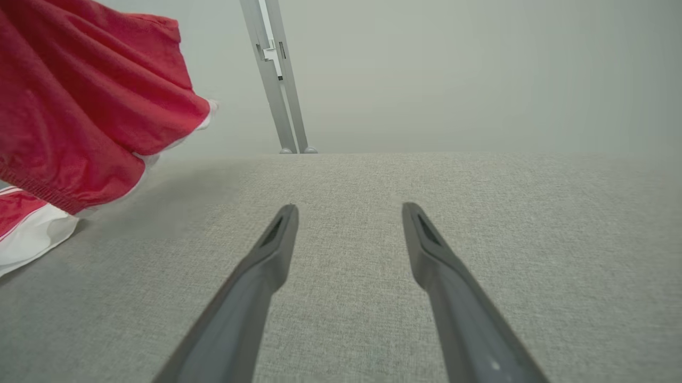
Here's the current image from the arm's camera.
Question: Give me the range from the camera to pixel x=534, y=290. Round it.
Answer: That's 18 centimetres.

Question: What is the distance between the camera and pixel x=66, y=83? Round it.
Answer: 19 centimetres.

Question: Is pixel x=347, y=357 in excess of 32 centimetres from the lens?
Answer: No

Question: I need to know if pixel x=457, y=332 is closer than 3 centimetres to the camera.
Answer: No

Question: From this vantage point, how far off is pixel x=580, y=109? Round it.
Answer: Somewhere near 54 centimetres.

